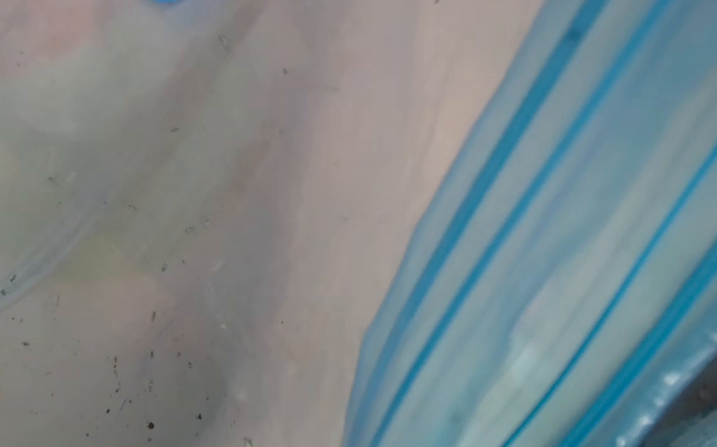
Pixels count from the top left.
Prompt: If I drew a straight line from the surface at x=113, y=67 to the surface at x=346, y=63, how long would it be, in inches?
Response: about 4.7 inches

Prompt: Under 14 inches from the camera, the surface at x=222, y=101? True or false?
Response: true

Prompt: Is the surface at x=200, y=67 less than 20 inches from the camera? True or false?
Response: true

